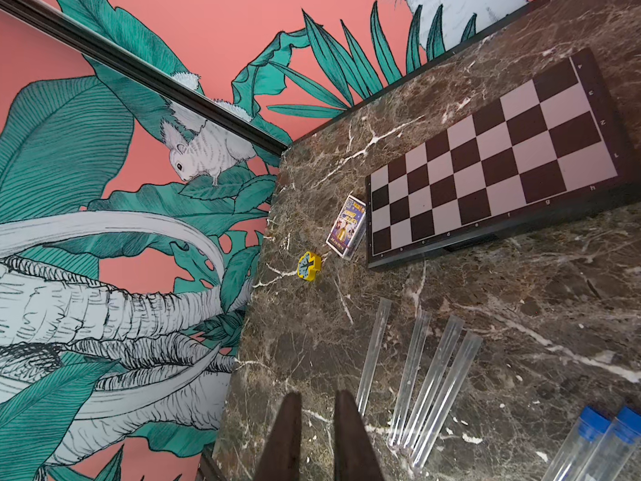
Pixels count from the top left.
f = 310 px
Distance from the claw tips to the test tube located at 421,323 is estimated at 0.30 m.
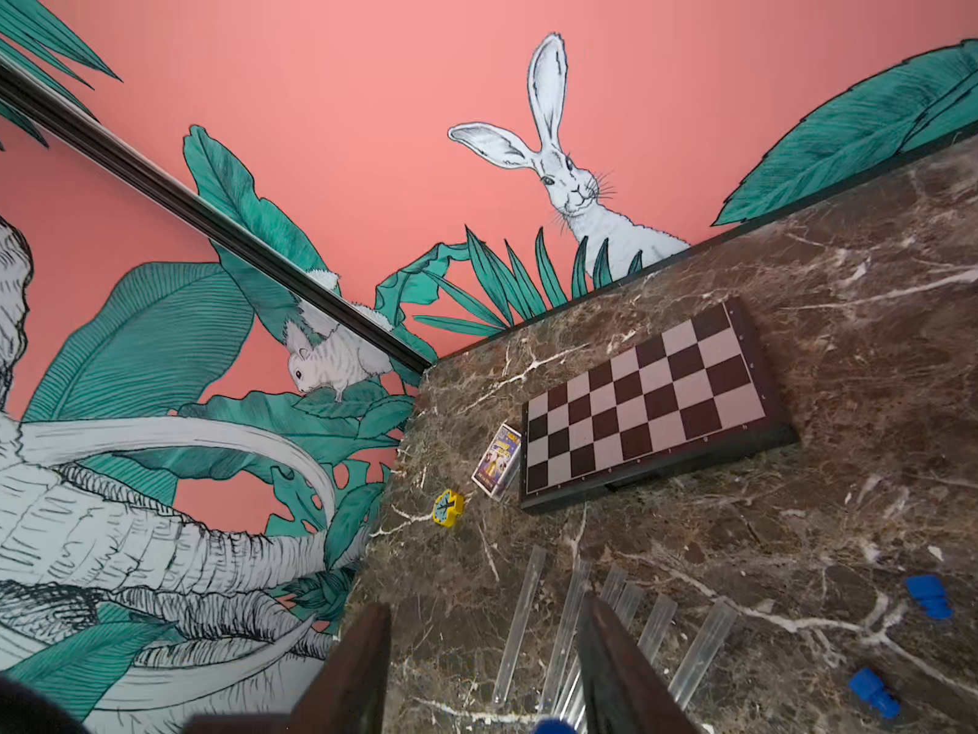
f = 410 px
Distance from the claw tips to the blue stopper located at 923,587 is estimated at 0.31 m.
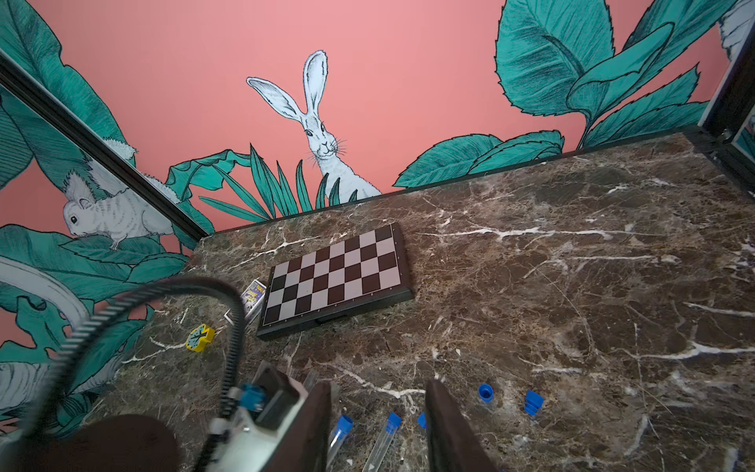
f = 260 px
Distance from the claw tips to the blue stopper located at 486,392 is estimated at 0.27 m.
